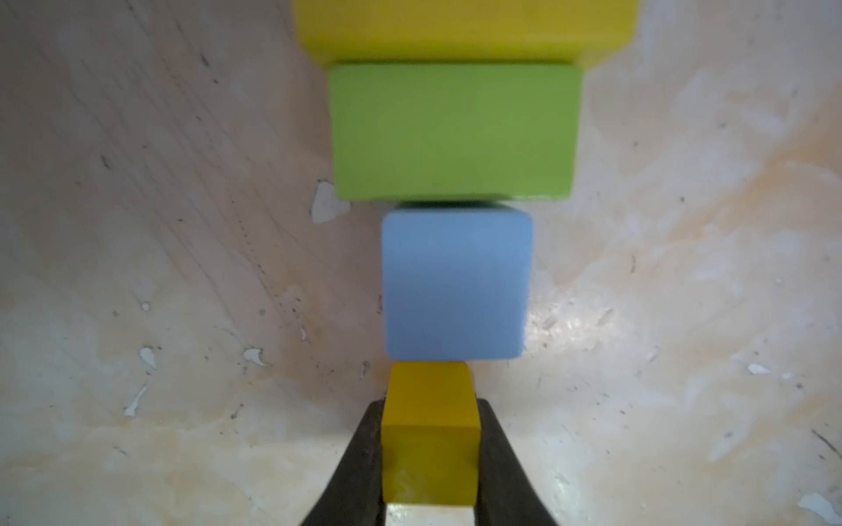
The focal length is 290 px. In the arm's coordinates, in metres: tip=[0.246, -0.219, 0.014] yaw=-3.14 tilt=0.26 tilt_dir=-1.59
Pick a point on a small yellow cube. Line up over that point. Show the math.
Small yellow cube: at (429, 424)
Where the gripper would land: (424, 418)
Gap right in the picture ≈ 0.001 m
Gap up in the picture ≈ 0.017 m (as if seen from straight overhead; perspective puts the point's pixel below the landing spot)
Picture right, in the arm's axes = (cos(yaw), sin(yaw)) = (cos(-3.14), sin(-3.14)) = (-1.000, -0.002)
Picture up, in the arm's axes = (-sin(yaw), cos(yaw)) = (0.002, -1.000)
Move = gap right × picture right + gap up × picture up = 0.001 × (-1.000, -0.002) + 0.017 × (0.002, -1.000) = (-0.001, -0.017) m
Target = tip + move = (0.246, -0.219) + (-0.001, -0.017) = (0.245, -0.236) m
Distance to move = √((-0.001)² + (-0.017)²) = 0.017 m
Lined up to begin with (within 0.02 m)? 0.017 < 0.02, so yes
